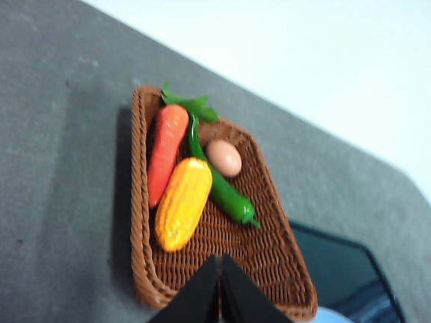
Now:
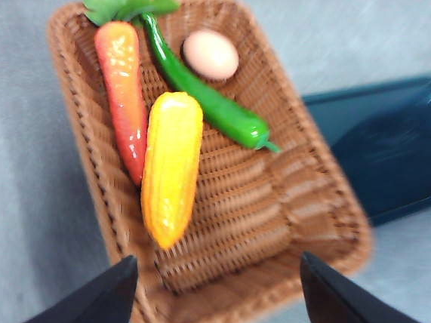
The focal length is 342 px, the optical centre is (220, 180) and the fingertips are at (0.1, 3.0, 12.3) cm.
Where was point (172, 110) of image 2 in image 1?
[194, 167]
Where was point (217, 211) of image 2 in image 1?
[201, 253]
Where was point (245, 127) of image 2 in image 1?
[238, 203]
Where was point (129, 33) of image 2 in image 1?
[185, 116]
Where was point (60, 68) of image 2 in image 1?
[137, 111]
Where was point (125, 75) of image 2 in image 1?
[172, 137]
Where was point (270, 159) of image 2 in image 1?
[248, 237]
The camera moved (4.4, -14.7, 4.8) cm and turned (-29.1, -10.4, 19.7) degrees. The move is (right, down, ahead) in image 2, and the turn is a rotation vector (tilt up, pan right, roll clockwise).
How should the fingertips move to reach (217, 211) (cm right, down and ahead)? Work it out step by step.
Same point in image 1: (201, 253)
Lens distortion: small
Without the rotation = (201, 253) rotated by (29.1, 10.4, -19.7) degrees = (259, 69)
Disparity in y = 69 − 211 = -142 px
Pixels from centre = 69 − 180 = -111 px
Depth = (focal length × move down − pixels from centre × move ahead) / disparity = (342 × (-14.7) − (-111) × 4.8) / (-142) = (-5027.4 − (-532.8)) / (-142) = -4494.6 / (-142) = 31.7 cm
Right of the camera = (x − centre x) × depth / focal length = (217 − 220) × 31.7 / 342 = -0.3 cm
Down from the camera = (y − centre y) × depth / focal length = (211 − 180) × 31.7 / 342 = 2.9 cm
From the fingertips = (right, down, depth) − fingertips = (-0.3, 2.9, 31.7) − (0.1, 3.0, 12.3) = (-0.4, -0.1, 19.4) cm
Would the fingertips close on that exact spot? no
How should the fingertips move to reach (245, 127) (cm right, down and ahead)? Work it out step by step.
Same point in image 1: (238, 203)
Lens distortion: small
Without the rotation = (238, 203) rotated by (29.1, 10.4, -19.7) degrees = (282, -1)
Disparity in y = -1 − 127 = -128 px
Pixels from centre = -1 − 180 = -181 px
Depth = (focal length × move down − pixels from centre × move ahead) / disparity = (342 × (-14.7) − (-181) × 4.8) / (-128) = (-5027.4 − (-868.8)) / (-128) = -4158.6 / (-128) = 32.5 cm
Right of the camera = (x − centre x) × depth / focal length = (245 − 220) × 32.5 / 342 = 2.4 cm
Down from the camera = (y − centre y) × depth / focal length = (127 − 180) × 32.5 / 342 = -5.0 cm
From the fingertips = (right, down, depth) − fingertips = (2.4, -5.0, 32.5) − (0.1, 3.0, 12.3) = (2.3, -8.0, 20.2) cm
Would the fingertips close on that exact spot? no
